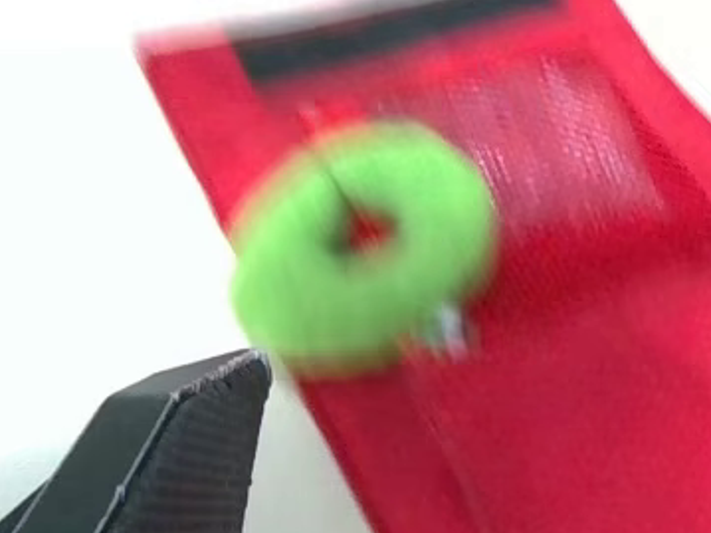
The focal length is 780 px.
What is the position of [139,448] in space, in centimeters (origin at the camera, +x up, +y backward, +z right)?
(-1.6, -6.9, -1.9)

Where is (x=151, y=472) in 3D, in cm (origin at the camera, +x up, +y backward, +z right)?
(-1.8, -6.8, -1.7)

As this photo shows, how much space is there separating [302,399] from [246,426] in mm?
94

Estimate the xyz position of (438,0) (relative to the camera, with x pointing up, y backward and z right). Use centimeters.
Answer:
(9.4, -28.1, 3.0)

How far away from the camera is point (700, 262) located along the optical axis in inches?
8.78

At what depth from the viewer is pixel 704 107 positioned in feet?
0.884

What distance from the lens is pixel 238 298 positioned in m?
0.192

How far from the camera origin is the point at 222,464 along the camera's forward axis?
0.281ft

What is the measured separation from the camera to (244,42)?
259mm

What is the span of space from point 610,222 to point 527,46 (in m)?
0.078

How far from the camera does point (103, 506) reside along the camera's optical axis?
0.063 metres

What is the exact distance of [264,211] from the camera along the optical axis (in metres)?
0.205

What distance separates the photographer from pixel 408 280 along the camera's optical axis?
0.189 metres

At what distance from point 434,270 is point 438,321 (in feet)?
0.042

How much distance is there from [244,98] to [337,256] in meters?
0.074

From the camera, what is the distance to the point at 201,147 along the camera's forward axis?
230mm
